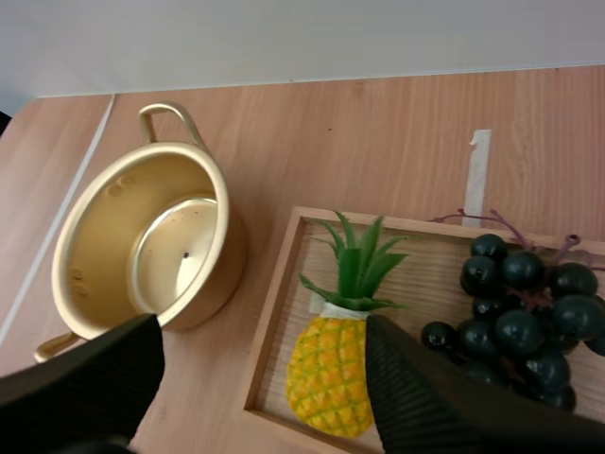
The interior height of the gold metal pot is 7 centimetres.
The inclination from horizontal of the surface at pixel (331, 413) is 25°.
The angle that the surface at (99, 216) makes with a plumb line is 8°.
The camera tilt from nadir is 31°.
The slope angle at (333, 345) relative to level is 11°.
